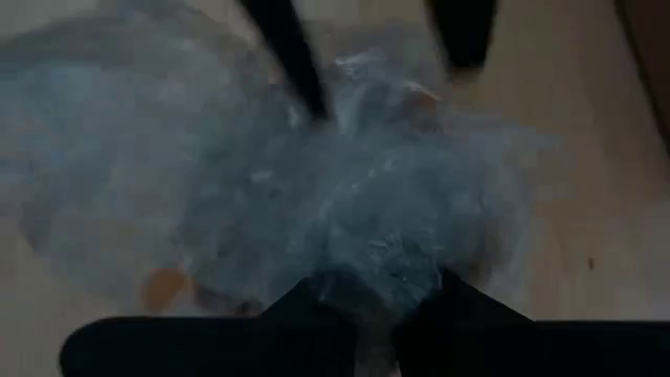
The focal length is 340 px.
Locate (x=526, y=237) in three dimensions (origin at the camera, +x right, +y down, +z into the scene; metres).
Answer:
(0.107, 0.026, 0.188)

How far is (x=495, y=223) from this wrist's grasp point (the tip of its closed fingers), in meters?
0.112

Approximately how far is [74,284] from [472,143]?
23.2 cm

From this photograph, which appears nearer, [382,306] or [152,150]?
[382,306]

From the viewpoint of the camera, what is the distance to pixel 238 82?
0.664ft

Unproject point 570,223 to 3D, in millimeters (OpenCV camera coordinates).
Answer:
(133, 19, 190)

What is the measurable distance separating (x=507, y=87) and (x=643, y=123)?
8.4 centimetres

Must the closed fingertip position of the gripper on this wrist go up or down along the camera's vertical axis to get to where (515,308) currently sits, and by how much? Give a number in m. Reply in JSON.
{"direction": "down", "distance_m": 0.045}

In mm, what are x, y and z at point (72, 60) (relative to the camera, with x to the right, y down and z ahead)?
(-157, -78, 201)

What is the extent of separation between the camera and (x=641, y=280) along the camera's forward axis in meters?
0.183

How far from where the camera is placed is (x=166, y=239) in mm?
184

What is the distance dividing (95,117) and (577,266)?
0.286m

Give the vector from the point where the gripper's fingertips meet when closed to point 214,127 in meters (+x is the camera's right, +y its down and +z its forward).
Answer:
(-0.081, -0.055, 0.087)

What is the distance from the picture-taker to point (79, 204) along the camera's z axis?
187 millimetres

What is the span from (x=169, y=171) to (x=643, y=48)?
0.964ft

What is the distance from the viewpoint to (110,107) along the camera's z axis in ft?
0.648

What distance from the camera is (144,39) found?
0.207 metres

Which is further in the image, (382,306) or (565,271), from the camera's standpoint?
(565,271)

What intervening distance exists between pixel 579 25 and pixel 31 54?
1.101 feet

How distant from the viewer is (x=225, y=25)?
21.0cm

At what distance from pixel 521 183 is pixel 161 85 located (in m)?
0.220

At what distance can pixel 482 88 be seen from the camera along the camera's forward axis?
8.03 inches

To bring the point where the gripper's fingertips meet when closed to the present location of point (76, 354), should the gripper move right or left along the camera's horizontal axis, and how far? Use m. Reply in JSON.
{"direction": "left", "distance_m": 0.038}

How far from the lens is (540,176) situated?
19.5 cm

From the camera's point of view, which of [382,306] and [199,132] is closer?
[382,306]
